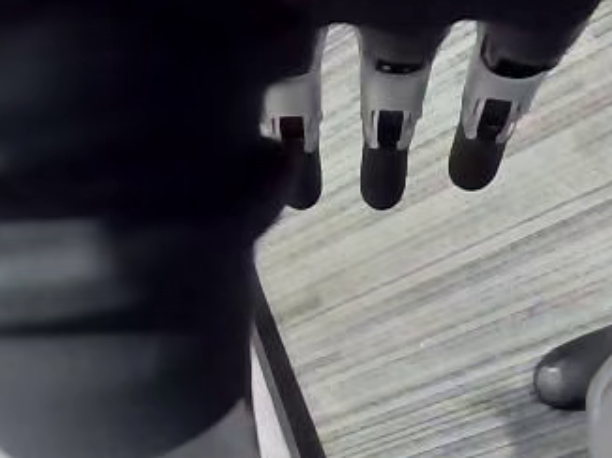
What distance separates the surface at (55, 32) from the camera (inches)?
1.8 inches.

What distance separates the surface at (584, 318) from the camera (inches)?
21.5 inches.

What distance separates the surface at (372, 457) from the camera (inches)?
23.8 inches.

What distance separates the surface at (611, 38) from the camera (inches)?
23.9 inches.

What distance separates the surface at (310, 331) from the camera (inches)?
26.6 inches.

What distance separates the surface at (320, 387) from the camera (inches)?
25.7 inches.

